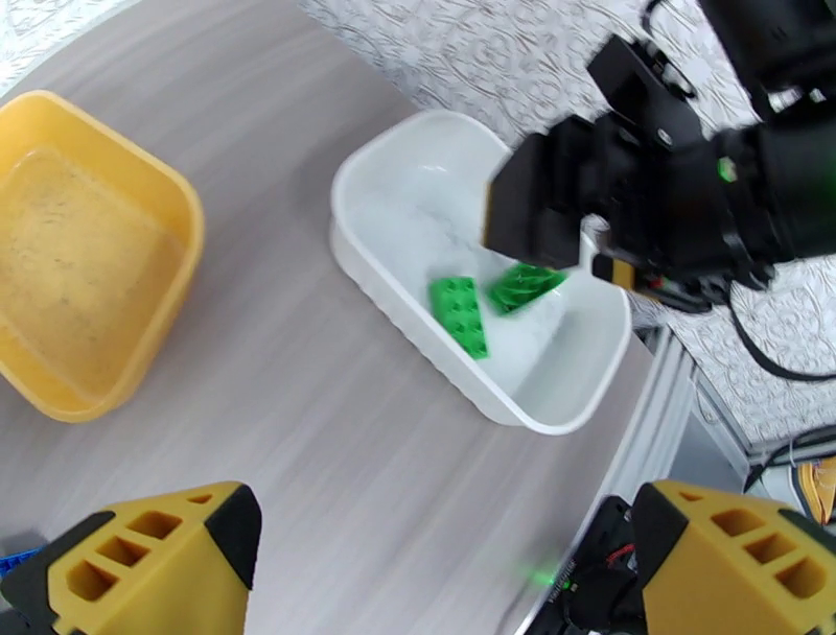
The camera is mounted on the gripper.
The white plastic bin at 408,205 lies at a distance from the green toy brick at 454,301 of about 9.7 cm.
